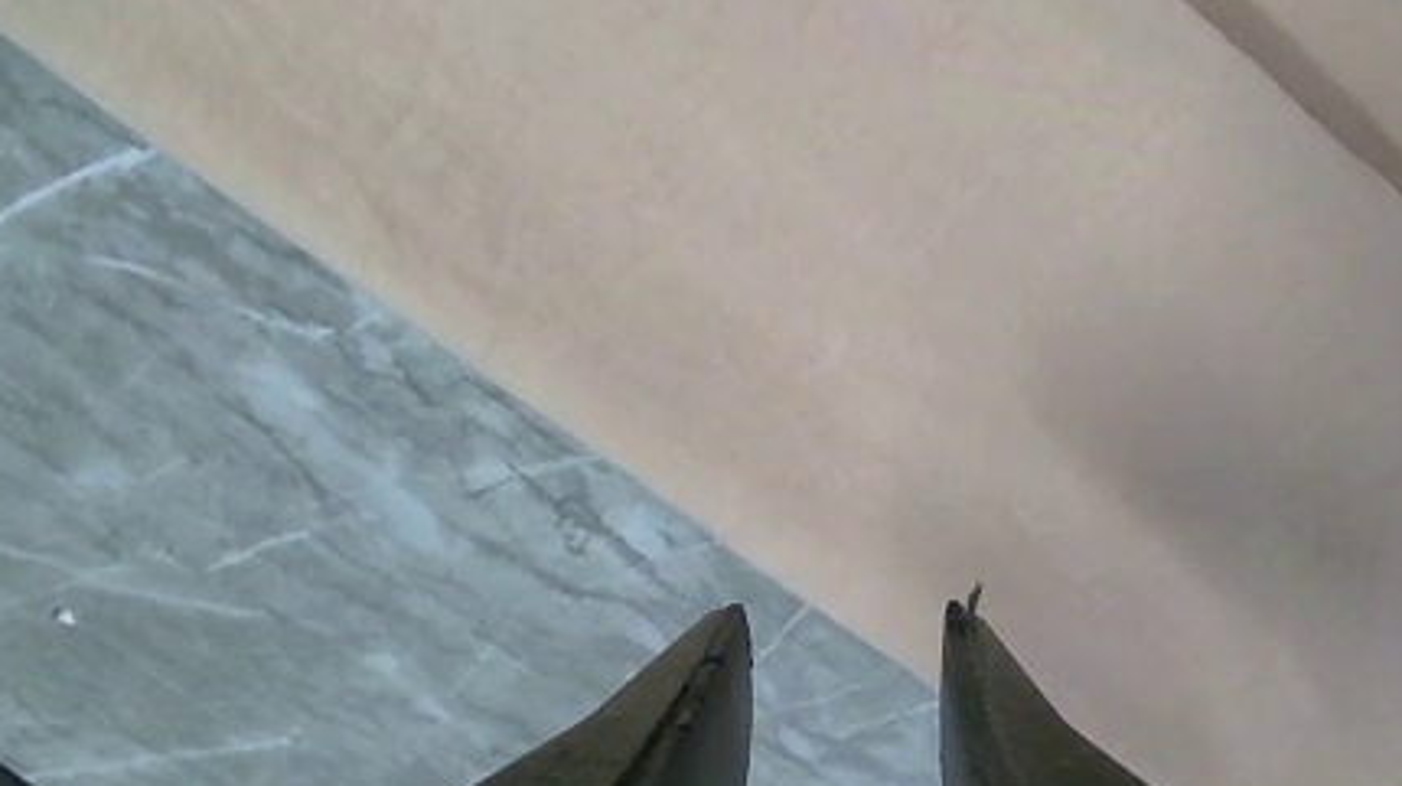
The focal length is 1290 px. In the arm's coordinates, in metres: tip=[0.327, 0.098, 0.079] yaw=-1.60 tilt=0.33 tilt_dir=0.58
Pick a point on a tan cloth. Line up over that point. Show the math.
Tan cloth: at (640, 34)
Going straight down, the gripper lands at: (937, 362)
Error right in the picture: about -0.043 m
Error up in the picture: about 0.049 m
Picture right, in the arm's axes = (cos(yaw), sin(yaw)) = (cos(-1.60), sin(-1.60)) = (-0.029, -1.000)
Picture up, in the arm's axes = (-sin(yaw), cos(yaw)) = (1.000, -0.029)
Move = error right * picture right + error up * picture up = -0.043 * (-0.029, -1.000) + 0.049 * (1.000, -0.029) = (0.050, 0.042) m
Target = tip + move = (0.327, 0.098) + (0.050, 0.042) = (0.377, 0.140) m
Distance to move = sqrt(0.050^2 + 0.042^2) = 0.065 m
Lined up to begin with (within 0.02 m)? 0.065 >= 0.02, so no
